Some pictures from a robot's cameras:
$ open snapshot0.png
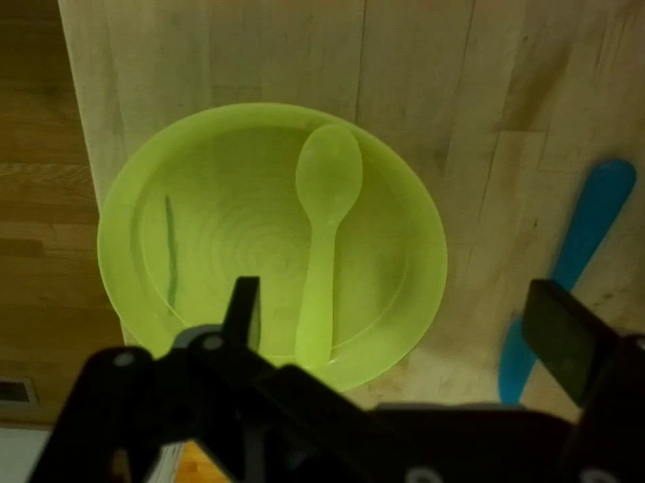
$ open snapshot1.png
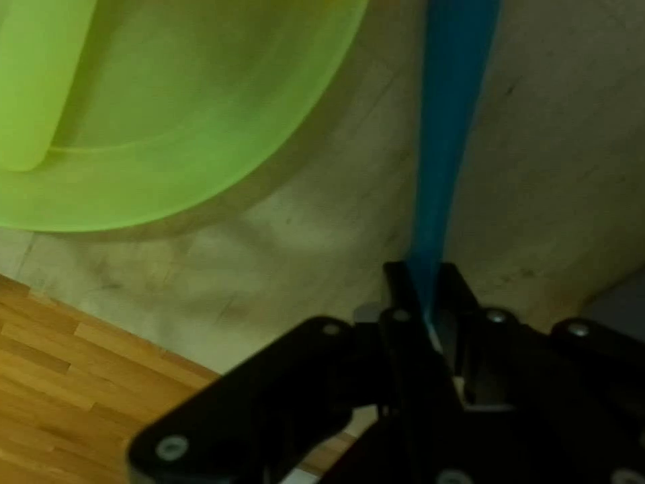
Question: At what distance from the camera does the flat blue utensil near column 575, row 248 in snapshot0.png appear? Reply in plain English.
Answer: Maybe 27.1cm.

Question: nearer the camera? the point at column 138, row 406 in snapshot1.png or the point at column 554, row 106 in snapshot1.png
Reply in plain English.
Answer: The point at column 554, row 106 in snapshot1.png sits closer.

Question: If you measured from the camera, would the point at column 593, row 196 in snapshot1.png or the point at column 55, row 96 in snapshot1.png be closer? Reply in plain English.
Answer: Looks like the point at column 55, row 96 in snapshot1.png.

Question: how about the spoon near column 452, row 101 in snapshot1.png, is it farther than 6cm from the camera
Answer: yes

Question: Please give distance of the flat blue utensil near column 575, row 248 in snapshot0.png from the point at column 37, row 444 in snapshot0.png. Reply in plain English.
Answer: Roughly 187.8cm in a straight line.

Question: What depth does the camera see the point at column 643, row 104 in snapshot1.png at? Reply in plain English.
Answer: Estimated at 14.4cm.

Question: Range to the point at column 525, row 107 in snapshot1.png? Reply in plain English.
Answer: The point at column 525, row 107 in snapshot1.png sits about 14.5cm away.

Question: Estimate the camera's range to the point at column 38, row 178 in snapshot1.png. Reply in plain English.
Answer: About 15.1cm from the camera.

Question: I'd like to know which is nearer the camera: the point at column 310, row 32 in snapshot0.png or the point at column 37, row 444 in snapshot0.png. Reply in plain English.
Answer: The point at column 310, row 32 in snapshot0.png is closer to the camera.

